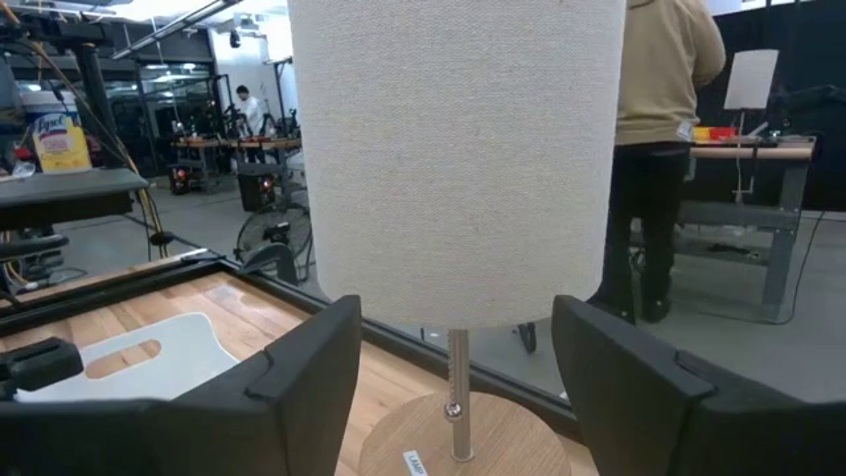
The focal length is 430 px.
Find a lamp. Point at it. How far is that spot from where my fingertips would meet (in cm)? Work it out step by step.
Where the fingertips would meet: pixel (464, 312), depth ≈ 10.9 cm
Lamp: pixel (456, 87), depth ≈ 17.1 cm
Forward = object depth - fingertip depth = 17.1 - 10.9 = 6.2 cm
Right of the fingertips ≈ 0.3 cm
Down from the fingertips ≈ -7.9 cm
Distance = √(forward² + right² + down²) = √(6.2² + 0.3² + (-7.9)²) = 10.0 cm
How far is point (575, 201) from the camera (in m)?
0.184
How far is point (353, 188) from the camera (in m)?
0.190
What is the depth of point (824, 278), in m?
2.224
